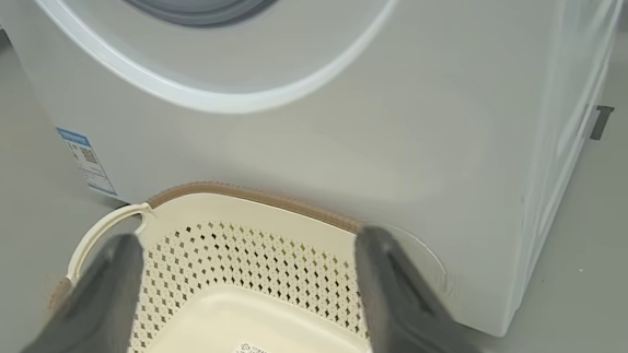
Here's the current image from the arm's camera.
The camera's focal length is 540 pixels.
how far away is the washing machine at <427, 59> from the camera in this shot
Answer in centimeters. Just the number.
34.4
Less than 50 cm between the lens and the surface at <416, 127>? Answer yes or no.
yes
whether the surface at <399, 176> is farther from the viewer than the surface at <141, 150>
Answer yes or no.
no
Checking: how far is the surface at <496, 11> from my camera right now (centimeters)? Just the number.
30.4
How far off is the washing machine at <427, 59> from the surface at <553, 78> (centimeters)? Just the number.
7.1
Please determine how far apart the surface at <141, 150> and the surface at <496, 11> are. Answer in centimeters. Just the number.
42.0
